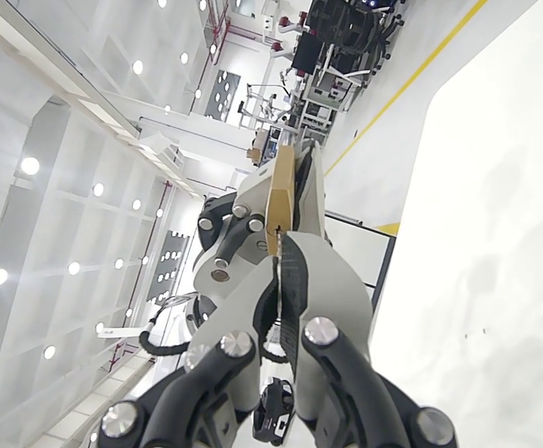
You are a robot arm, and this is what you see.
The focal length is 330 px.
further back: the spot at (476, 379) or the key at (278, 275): the spot at (476, 379)
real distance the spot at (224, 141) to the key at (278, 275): 5.2 meters
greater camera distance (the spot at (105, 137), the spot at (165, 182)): the spot at (165, 182)
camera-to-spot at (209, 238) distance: 0.2 meters
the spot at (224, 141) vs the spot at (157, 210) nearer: the spot at (224, 141)
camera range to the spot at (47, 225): 3.9 meters
